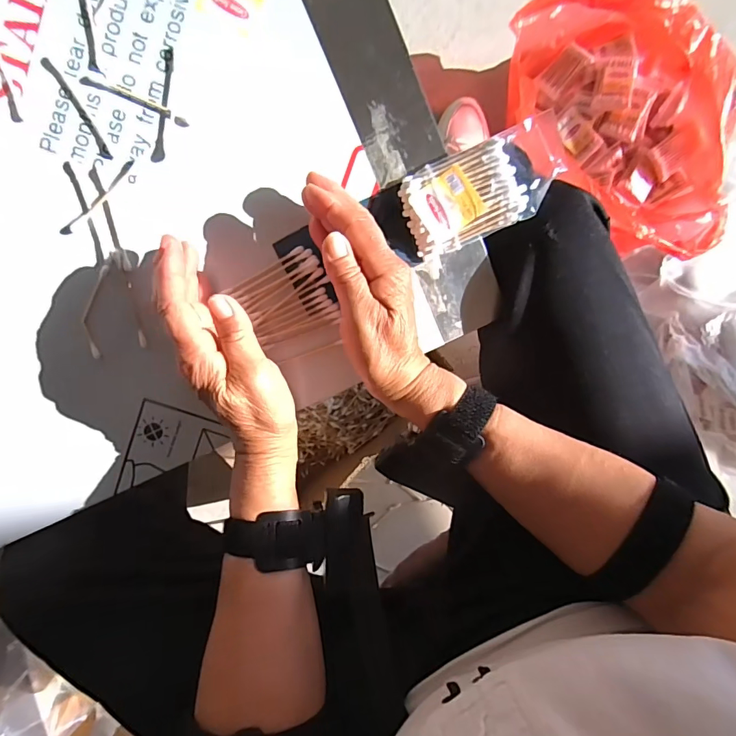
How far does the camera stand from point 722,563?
21.4 centimetres

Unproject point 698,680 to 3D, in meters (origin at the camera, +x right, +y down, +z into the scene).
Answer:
(0.121, 0.114, 0.161)

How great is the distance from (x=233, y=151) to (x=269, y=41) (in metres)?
0.08

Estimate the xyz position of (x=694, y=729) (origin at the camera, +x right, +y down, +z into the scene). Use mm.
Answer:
(108, 120, 145)

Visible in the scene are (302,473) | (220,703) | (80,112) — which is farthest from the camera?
(302,473)

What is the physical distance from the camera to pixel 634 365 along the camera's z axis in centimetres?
30.9

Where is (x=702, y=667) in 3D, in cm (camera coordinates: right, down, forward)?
(12.7, 11.4, 16.7)

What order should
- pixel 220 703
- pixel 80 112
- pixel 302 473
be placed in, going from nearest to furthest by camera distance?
pixel 220 703
pixel 80 112
pixel 302 473

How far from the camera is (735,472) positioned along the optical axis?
0.67 metres

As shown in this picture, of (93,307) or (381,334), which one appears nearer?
(381,334)

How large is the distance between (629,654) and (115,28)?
461mm

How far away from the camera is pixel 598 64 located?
666 millimetres

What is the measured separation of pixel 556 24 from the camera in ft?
2.20

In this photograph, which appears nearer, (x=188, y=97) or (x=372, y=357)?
(x=372, y=357)

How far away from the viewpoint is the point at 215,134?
0.32 m

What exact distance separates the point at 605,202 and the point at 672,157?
22.4 cm

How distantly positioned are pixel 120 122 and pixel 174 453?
0.803 ft

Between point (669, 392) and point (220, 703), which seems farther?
point (669, 392)

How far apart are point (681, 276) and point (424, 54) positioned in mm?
564

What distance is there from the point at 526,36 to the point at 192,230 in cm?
64.9

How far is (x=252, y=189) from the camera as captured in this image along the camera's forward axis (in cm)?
32.5

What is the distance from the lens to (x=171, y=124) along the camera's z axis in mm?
312

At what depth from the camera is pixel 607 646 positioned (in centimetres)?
18.3
